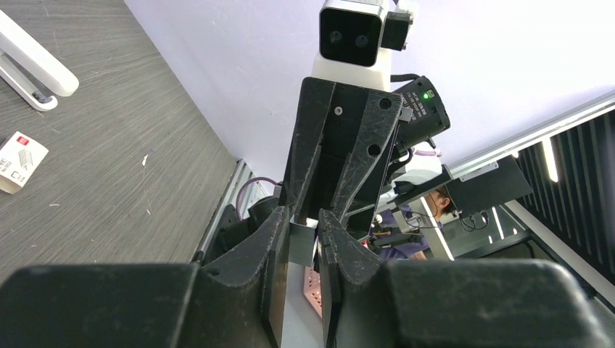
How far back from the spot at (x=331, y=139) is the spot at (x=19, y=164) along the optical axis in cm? 6.7
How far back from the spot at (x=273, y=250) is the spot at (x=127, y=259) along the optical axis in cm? 27.6
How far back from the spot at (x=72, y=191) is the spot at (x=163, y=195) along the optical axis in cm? 13.7
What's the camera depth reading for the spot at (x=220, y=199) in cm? 63.4
